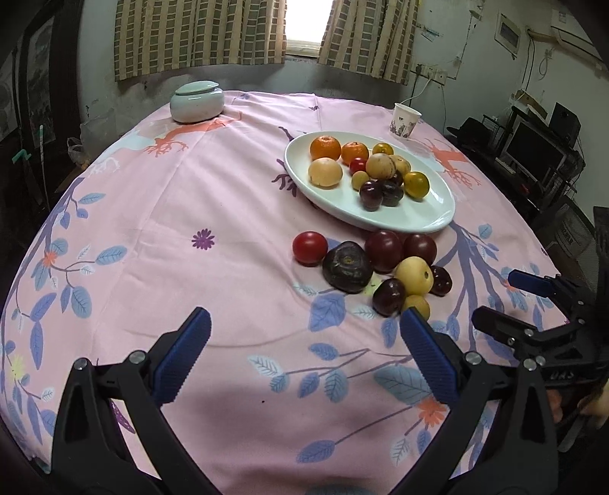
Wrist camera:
Prompt: If an editor dragged the two together until they overlapped, respecting occlusion by depth, which of the dark brown fruit @ (347,267) or the pale green lidded jar would stay fully visible?
Response: the dark brown fruit

Prompt: If someone said the paper cup is farther from the camera than the dark brown fruit @ (347,267), would they be wrong or right?
Response: right

Prompt: If the red tomato @ (309,248) were pushed sideways until it fit snugly against the paper cup, which way would it travel in the photo, left or right?
Response: right

Prompt: Should the robot plan a wider path for the pale green lidded jar than for the red tomato @ (309,248)?
Response: yes

Prompt: Of the two upright gridlines in a rule-of-thirds overlay, which one, right or left, is closer to the pale green lidded jar?
Response: left

Prompt: Which item needs only a narrow doorway for the arm to carry it through, the pale green lidded jar or the red tomato @ (309,248)?
Response: the red tomato

